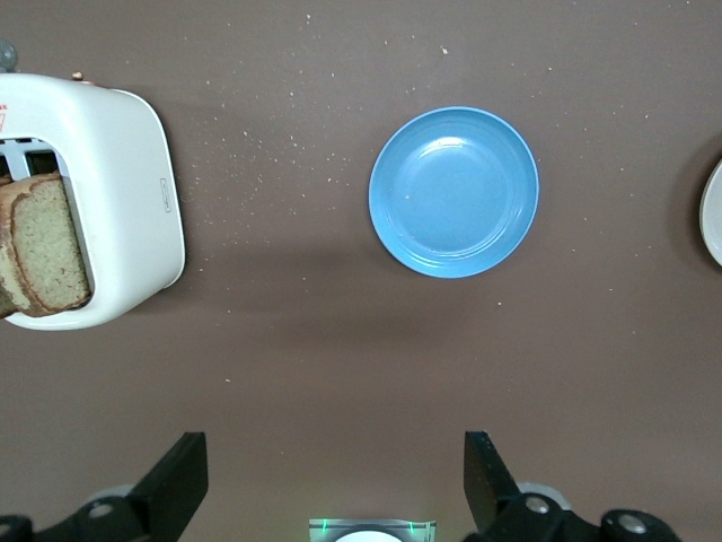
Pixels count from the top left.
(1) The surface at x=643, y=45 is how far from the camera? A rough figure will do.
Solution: 0.49 metres.
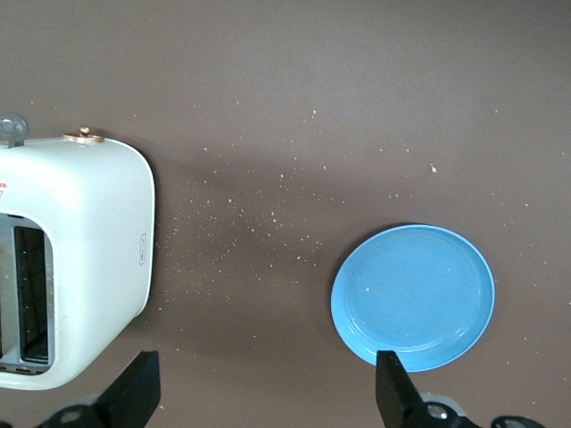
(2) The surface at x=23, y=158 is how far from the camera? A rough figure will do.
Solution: 0.29 metres.
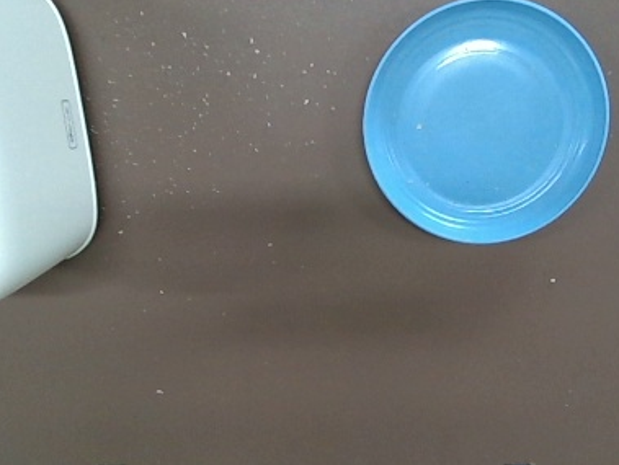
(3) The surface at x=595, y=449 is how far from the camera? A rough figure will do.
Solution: 0.60 metres.
